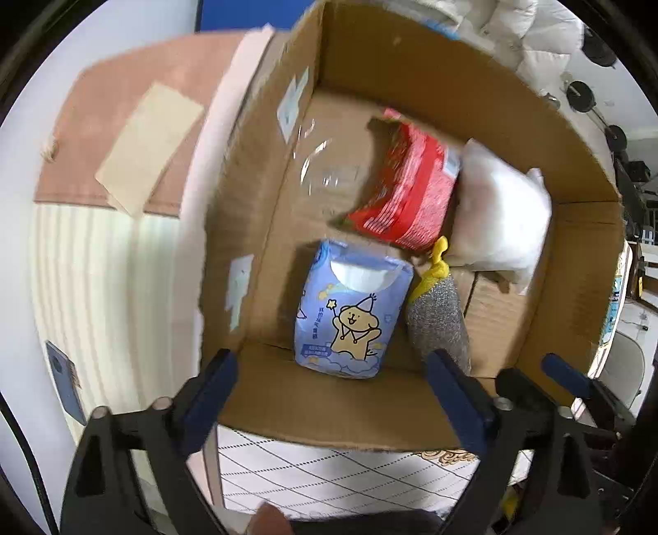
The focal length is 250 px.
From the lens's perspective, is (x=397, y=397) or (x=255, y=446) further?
(x=255, y=446)

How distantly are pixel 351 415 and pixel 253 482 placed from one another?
10.46 inches

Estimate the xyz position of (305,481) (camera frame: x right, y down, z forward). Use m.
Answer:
(-0.035, 0.282, 0.266)

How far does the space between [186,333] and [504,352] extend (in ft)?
1.166

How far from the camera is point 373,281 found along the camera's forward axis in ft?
0.583

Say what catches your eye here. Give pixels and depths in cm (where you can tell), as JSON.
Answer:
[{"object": "open cardboard box", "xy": [370, 416], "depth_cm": 14.8}, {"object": "yellow tie", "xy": [432, 273]}, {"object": "beige card", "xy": [148, 144], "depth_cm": 17.4}, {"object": "white quilted cloth", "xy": [329, 473], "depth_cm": 26.5}, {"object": "red packet", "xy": [406, 193], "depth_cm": 16.4}, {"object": "white plastic-wrapped pillow pack", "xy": [498, 222], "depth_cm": 15.6}]

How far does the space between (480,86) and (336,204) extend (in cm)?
15.3

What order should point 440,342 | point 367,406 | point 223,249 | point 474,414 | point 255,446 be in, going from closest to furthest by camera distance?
point 474,414 < point 223,249 < point 367,406 < point 440,342 < point 255,446

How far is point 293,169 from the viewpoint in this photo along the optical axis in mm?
190

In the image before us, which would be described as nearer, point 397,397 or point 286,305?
point 397,397

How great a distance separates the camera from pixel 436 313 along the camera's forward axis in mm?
182

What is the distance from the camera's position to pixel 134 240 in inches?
7.54

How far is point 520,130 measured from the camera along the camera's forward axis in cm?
13.9

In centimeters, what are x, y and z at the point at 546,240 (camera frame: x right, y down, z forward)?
(26.6, -4.8, 22.3)

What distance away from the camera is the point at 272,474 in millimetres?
259

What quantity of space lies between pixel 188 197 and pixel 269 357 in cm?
15.7

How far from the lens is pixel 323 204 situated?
0.198m

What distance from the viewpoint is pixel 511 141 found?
16.1 centimetres
